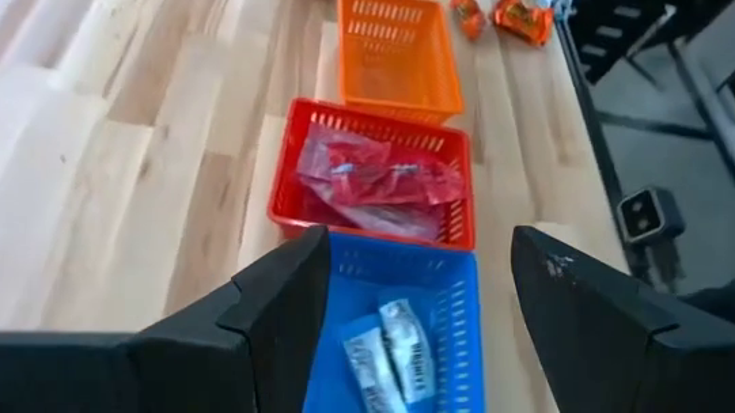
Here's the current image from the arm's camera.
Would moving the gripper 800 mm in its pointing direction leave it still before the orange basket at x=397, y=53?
No

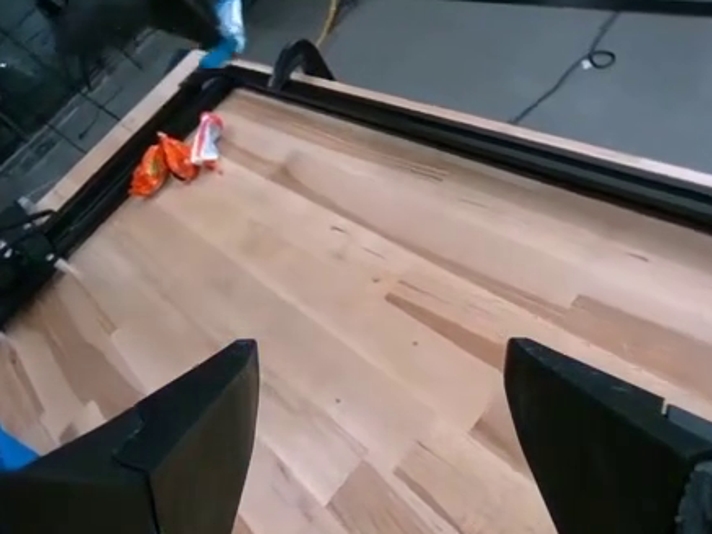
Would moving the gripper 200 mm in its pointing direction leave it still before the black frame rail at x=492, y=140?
Yes

